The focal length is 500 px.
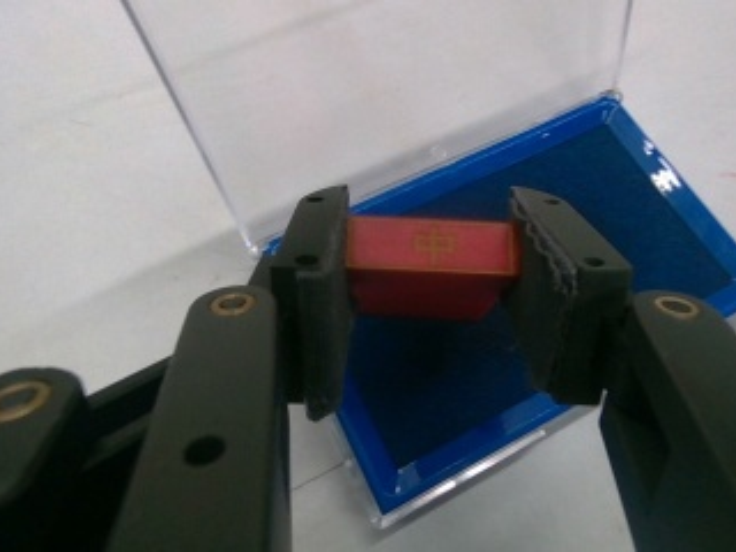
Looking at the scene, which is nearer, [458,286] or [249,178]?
[458,286]

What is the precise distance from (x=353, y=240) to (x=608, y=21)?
0.579ft

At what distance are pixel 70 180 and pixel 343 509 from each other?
14.6 cm

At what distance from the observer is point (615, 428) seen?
0.077 metres

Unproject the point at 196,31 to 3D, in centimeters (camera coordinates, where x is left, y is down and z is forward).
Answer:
(7.0, -10.0, 20.7)

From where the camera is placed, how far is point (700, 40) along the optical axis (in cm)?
20.0

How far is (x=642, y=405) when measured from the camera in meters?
0.073

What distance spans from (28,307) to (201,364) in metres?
0.131

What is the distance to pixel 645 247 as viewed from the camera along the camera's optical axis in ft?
0.490

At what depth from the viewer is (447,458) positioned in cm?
12.8

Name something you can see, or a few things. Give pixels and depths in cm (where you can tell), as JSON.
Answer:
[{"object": "small red block", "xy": [428, 261], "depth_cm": 10.2}, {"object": "blue tray", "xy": [642, 217], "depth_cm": 15.3}, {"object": "clear lid", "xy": [389, 93]}]

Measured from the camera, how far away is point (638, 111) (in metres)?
0.187

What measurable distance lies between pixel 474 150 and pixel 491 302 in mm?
65

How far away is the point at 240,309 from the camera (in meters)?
0.078

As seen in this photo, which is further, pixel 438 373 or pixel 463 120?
pixel 463 120

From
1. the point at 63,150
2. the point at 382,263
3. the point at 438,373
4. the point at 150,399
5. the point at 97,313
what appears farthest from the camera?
the point at 63,150

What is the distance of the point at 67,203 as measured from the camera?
0.178 m

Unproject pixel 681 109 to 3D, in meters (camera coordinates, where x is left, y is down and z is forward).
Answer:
(-0.122, -0.065, 0.187)
